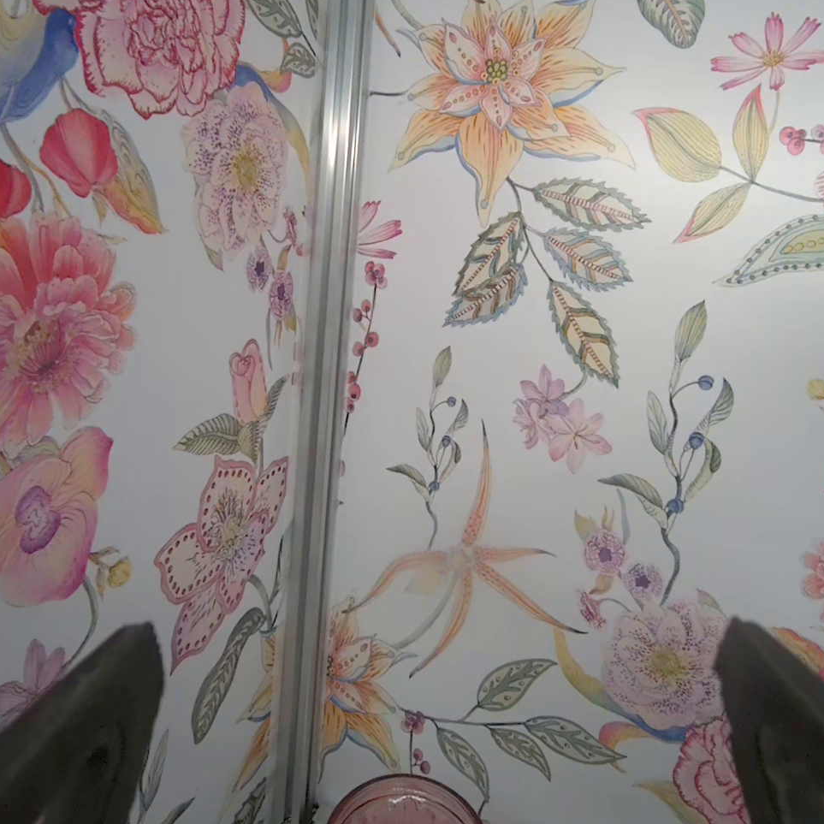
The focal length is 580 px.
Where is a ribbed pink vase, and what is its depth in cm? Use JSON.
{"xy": [400, 818], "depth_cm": 36.2}
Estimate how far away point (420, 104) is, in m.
0.568
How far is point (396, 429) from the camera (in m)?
0.590
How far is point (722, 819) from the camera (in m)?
0.501
